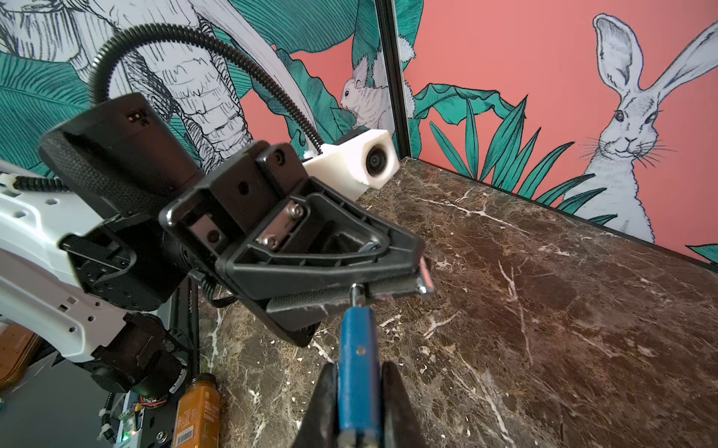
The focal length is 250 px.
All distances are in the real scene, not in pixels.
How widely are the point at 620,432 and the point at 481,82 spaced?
22.63 inches

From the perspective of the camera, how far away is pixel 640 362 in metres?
0.295

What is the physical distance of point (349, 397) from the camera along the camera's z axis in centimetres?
6.7

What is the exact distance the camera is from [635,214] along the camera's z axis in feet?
1.382

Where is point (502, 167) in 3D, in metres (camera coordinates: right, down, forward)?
(0.345, -0.144, 0.594)

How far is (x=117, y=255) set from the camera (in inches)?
7.30

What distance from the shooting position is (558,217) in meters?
0.483

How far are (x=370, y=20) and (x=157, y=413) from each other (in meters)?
0.907

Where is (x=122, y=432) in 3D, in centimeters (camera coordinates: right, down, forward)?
(-36.9, 29.5, 39.4)

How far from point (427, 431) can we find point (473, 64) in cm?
63.5

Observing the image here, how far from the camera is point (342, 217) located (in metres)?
0.125

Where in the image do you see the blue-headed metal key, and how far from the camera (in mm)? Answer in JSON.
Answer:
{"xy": [358, 368], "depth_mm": 73}

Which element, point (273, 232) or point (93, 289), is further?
point (93, 289)

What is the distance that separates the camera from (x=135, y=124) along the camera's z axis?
0.475 ft

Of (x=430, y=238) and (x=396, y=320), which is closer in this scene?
(x=396, y=320)

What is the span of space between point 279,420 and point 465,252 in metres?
0.402

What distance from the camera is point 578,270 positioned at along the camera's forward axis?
0.396 meters

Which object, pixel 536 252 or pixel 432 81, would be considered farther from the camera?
pixel 432 81
